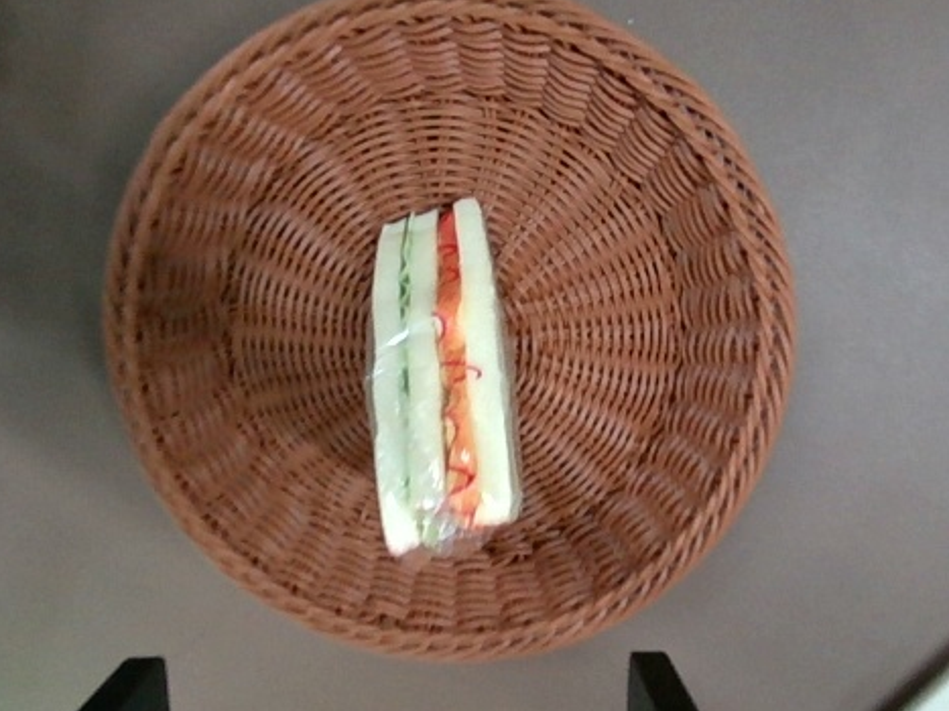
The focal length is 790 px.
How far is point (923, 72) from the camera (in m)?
0.349
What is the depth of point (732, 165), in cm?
31.1
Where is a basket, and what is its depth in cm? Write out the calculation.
Location: (659, 230)
Edges: (297, 15), (602, 626)
Apparent size = sqrt((602 - 297)^2 + (626 - 15)^2) = 683 px
Real size: about 28.7 cm
Depth = focal length * real size / apparent size = 790 * 28.7 / 683 = 33.2 cm
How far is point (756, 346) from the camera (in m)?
0.331
